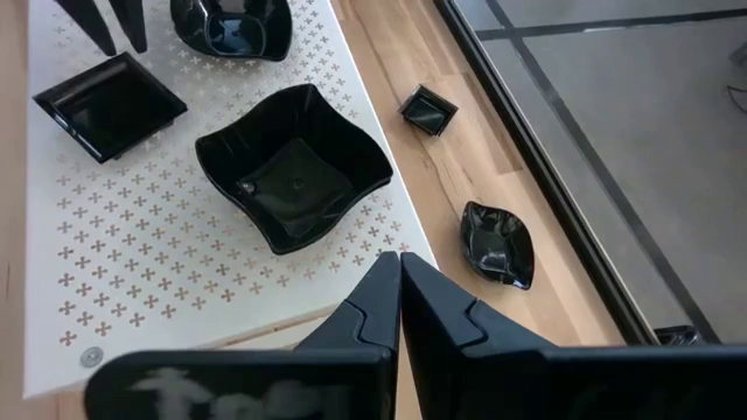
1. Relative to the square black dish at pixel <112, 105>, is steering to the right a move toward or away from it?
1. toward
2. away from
2
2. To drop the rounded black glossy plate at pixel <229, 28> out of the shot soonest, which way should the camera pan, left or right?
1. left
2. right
2
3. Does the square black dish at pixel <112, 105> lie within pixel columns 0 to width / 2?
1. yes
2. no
1
